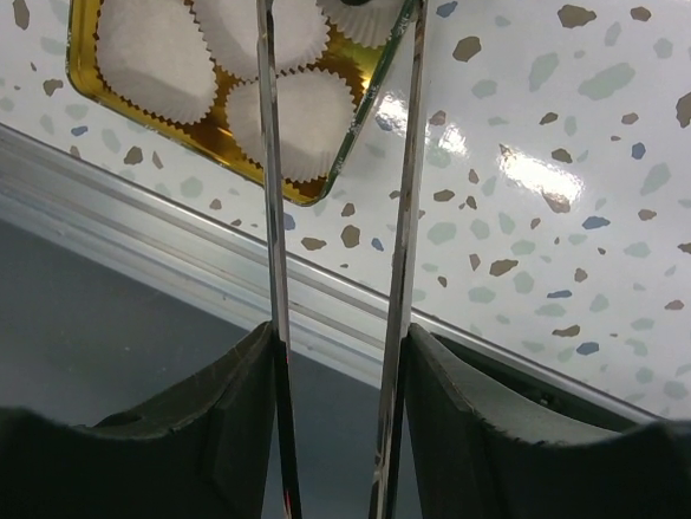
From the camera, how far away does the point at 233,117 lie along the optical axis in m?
0.294

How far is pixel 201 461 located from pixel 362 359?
13.39 inches

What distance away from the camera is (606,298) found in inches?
12.83

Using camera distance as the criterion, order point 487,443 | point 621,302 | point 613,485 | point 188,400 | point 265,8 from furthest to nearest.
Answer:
point 621,302 → point 265,8 → point 188,400 → point 487,443 → point 613,485

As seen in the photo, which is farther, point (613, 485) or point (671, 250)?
point (671, 250)

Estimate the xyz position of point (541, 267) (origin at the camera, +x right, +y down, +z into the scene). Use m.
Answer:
(0.138, 0.006, 0.326)

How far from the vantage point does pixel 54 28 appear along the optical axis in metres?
0.321

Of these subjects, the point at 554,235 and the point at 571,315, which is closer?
the point at 554,235

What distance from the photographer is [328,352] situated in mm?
403

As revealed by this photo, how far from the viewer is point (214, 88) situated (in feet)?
0.966

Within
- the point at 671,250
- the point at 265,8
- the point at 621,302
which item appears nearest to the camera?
the point at 265,8

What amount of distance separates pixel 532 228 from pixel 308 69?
6.98 inches

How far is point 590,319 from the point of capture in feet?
1.104

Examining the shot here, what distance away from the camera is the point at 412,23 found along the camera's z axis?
0.878 ft

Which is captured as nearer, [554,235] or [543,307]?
[554,235]

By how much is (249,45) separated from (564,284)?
26.0 centimetres

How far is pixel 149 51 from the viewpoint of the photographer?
12.16 inches

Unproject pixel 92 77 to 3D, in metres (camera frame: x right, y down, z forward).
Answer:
(-0.156, -0.112, 0.288)

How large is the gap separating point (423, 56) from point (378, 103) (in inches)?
1.53

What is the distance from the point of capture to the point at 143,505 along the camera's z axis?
0.054 meters

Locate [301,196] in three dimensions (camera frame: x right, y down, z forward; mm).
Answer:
(-27, -39, 293)

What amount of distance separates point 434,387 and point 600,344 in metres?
0.305

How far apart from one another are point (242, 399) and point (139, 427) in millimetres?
30
